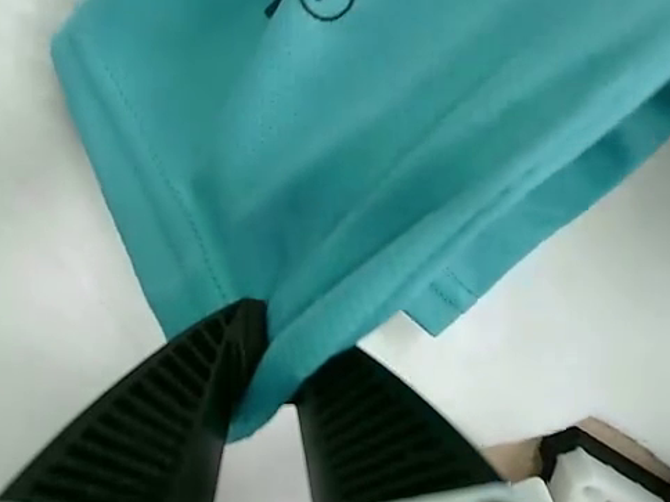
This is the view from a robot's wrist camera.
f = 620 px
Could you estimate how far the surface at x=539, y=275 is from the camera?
219mm
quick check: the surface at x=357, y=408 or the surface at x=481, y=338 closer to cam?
the surface at x=357, y=408
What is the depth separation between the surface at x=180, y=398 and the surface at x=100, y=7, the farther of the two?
77mm
